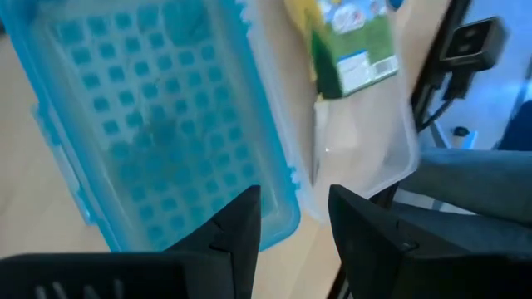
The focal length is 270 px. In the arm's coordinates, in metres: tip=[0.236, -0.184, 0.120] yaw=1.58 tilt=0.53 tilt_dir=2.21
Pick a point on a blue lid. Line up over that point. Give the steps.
Blue lid: pixel (155, 119)
Going straight down, the gripper lands at: (215, 168)
Gap right in the picture ≈ -0.047 m
Gap up in the picture ≈ 0.039 m
Picture right, in the arm's axes = (cos(yaw), sin(yaw)) = (cos(1.58), sin(1.58)) = (-0.009, 1.000)
Picture up, in the arm's axes = (-sin(yaw), cos(yaw)) = (-1.000, -0.009)
Move = gap right × picture right + gap up × picture up = -0.047 × (-0.009, 1.000) + 0.039 × (-1.000, -0.009) = (-0.039, -0.047) m
Target = tip + move = (0.236, -0.184) + (-0.039, -0.047) = (0.197, -0.231) m
Length of the move = √((-0.039)² + (-0.047)²) = 0.061 m
Already lined up (within 0.02 m)? 0.061 ≥ 0.02, so no
